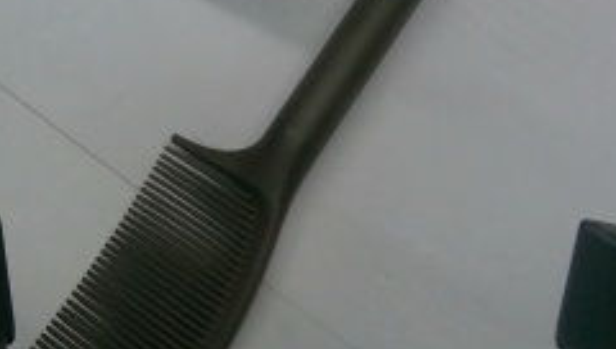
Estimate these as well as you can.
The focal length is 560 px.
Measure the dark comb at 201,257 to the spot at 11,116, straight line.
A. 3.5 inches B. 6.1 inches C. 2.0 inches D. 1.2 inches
A
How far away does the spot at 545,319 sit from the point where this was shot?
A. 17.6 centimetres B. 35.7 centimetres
A
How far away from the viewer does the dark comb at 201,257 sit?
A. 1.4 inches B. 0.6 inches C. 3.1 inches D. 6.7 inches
D
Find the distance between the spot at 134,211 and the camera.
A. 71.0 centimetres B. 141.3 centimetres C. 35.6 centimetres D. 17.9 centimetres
D
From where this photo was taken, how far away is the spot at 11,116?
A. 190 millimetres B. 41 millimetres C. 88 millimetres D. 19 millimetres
A
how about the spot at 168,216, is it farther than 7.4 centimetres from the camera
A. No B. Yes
B
